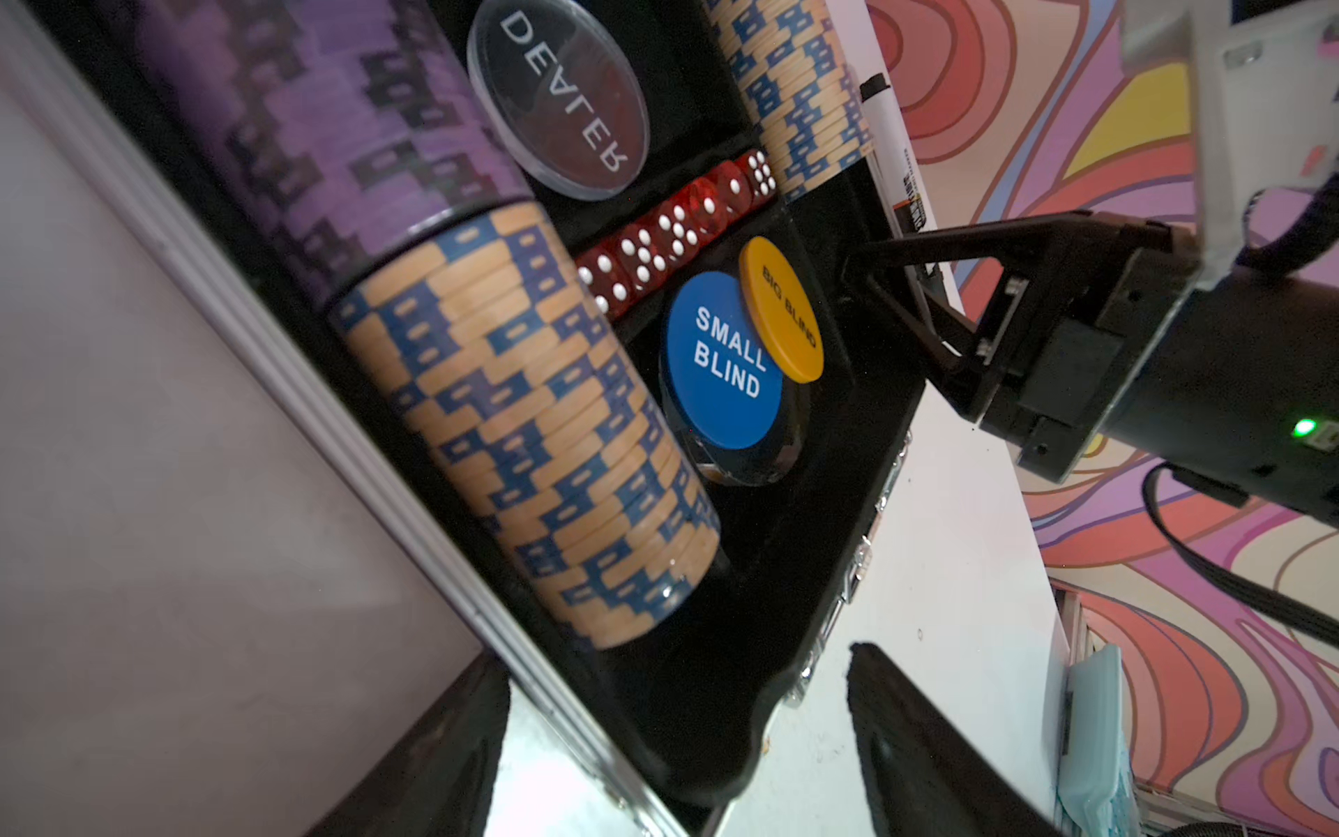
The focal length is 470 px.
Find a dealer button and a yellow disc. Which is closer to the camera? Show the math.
Dealer button: pixel (558, 102), depth ≈ 11.7 cm
Yellow disc: pixel (783, 311), depth ≈ 15.4 cm
Depths: 11.7 < 15.4
Closer: dealer button
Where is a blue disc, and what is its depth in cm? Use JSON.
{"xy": [724, 363], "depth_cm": 13.4}
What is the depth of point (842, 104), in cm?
17.0
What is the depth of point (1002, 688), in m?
0.31
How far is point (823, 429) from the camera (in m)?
0.19
